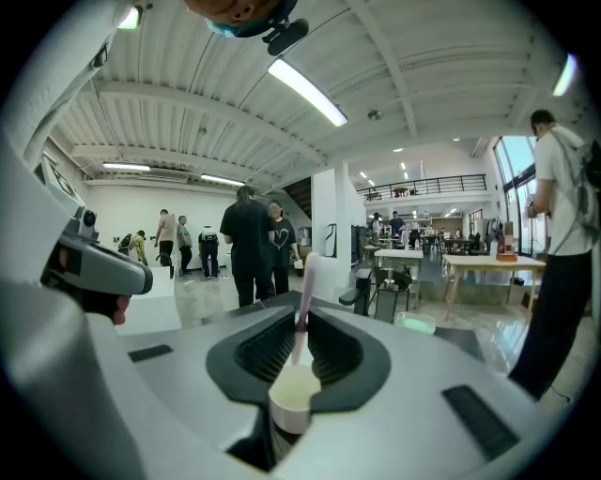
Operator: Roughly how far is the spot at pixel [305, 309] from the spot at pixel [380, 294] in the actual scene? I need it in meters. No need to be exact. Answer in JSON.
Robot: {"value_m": 0.36}
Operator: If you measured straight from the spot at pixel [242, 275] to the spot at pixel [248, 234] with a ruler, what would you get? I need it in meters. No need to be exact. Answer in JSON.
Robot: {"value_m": 0.35}
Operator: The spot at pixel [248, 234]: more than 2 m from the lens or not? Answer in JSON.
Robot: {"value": false}
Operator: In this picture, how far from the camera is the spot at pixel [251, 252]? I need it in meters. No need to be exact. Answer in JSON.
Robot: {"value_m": 1.10}
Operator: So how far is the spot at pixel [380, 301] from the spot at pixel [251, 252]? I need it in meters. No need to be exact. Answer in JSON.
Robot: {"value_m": 0.99}
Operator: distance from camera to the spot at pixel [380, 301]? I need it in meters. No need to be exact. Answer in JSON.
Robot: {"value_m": 0.35}
